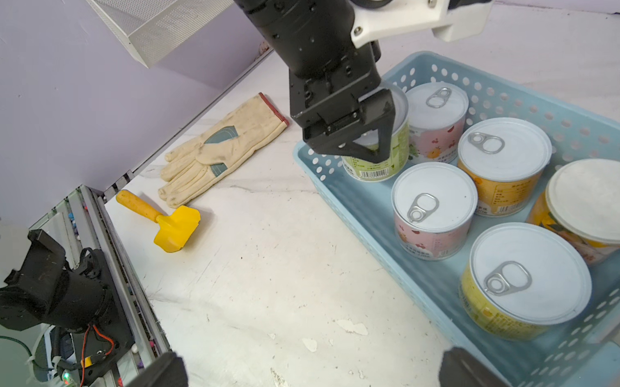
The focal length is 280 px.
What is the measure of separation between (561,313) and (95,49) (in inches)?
28.88

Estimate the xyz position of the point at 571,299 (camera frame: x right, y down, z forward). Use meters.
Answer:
(0.182, 0.070, 0.190)

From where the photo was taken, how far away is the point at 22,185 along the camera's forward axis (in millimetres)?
539

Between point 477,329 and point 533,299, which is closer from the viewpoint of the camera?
point 533,299

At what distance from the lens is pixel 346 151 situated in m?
0.24

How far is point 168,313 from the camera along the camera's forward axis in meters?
0.36

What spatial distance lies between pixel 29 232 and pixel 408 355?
0.43 metres

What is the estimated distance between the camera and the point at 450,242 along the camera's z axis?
261mm

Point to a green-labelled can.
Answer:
(399, 154)

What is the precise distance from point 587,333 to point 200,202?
0.47 m

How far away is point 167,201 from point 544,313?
0.49m

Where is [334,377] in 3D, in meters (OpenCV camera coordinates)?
(0.023, 0.168, 0.262)

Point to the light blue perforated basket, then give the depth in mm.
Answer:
(560, 376), 166 mm

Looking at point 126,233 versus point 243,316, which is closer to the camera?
point 243,316

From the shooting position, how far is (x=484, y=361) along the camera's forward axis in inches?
6.67

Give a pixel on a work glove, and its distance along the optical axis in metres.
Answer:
[219,154], 0.477 metres

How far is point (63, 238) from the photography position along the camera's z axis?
52.0 cm

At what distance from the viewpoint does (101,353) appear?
33.8 centimetres

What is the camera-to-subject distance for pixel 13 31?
1.465ft

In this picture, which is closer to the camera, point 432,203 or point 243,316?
point 432,203
